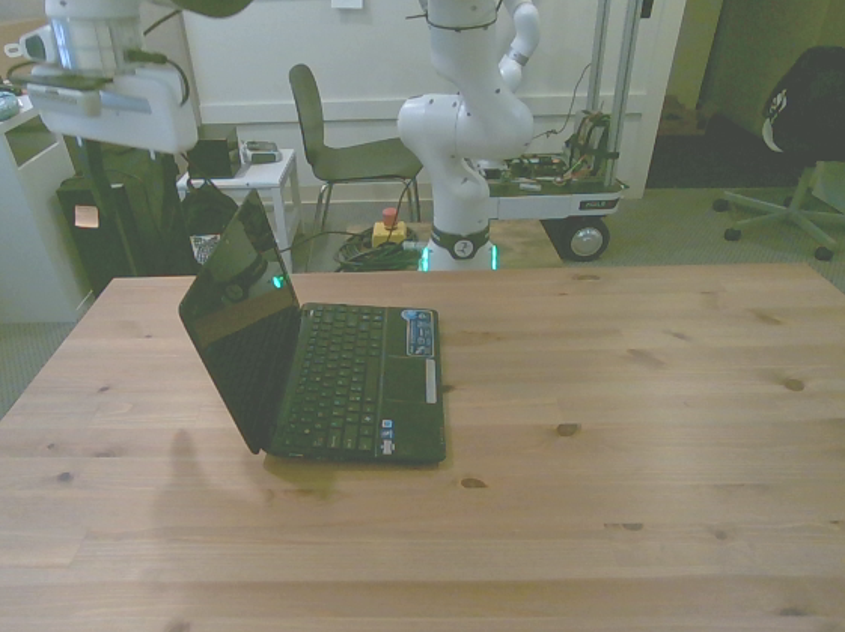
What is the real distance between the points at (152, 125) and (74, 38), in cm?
10.3
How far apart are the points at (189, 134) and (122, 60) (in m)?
0.093
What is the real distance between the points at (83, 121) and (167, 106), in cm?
12.7
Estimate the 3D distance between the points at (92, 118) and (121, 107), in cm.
4.8
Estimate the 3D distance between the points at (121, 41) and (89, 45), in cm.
3.0
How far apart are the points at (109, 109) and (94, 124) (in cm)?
3.3
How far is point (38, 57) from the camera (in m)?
0.630
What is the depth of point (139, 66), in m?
0.599
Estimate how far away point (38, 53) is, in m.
0.616
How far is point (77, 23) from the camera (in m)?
0.568
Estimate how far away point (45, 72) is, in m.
0.645
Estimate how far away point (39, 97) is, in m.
0.665
